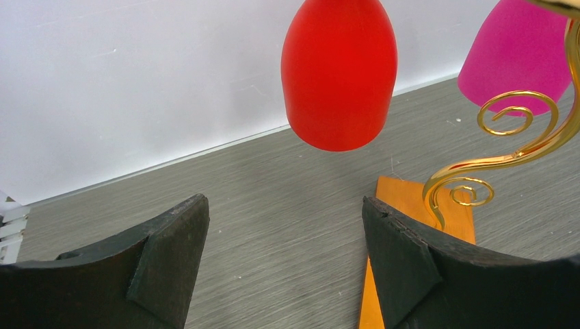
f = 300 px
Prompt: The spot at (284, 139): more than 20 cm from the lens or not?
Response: yes

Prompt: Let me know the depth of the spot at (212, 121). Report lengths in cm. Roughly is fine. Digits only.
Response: 50

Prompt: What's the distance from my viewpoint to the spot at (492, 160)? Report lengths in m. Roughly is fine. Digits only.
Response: 0.21

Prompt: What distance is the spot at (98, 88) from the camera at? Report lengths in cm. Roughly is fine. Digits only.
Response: 39

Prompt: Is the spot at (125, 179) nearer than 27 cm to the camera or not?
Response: no

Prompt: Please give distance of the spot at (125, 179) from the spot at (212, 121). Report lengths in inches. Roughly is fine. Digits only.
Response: 7

